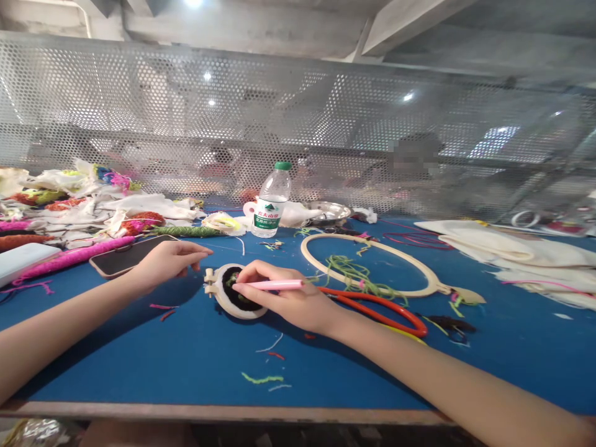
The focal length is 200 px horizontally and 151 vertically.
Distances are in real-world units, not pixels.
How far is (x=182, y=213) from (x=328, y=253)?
366 millimetres

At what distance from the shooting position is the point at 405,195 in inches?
49.16

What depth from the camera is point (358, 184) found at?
149.2cm

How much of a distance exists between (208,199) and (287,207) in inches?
12.26

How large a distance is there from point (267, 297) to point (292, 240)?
0.955ft

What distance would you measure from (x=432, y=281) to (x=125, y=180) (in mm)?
759

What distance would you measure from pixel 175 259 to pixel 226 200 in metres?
0.515

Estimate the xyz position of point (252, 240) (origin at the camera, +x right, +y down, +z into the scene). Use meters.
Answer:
(-0.100, 0.051, 0.454)

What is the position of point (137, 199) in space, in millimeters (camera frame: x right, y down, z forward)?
(-407, -86, 415)

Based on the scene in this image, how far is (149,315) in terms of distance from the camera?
197 mm

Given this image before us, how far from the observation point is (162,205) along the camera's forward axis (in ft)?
1.494

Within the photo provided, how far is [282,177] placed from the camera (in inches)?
16.68

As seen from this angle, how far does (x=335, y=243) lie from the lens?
54.4 cm

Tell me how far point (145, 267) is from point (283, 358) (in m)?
0.197

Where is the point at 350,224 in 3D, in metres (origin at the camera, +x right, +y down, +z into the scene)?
(0.149, 0.003, 0.720)

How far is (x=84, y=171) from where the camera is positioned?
0.357 metres

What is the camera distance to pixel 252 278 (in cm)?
25.1

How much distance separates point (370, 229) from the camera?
2.354 feet
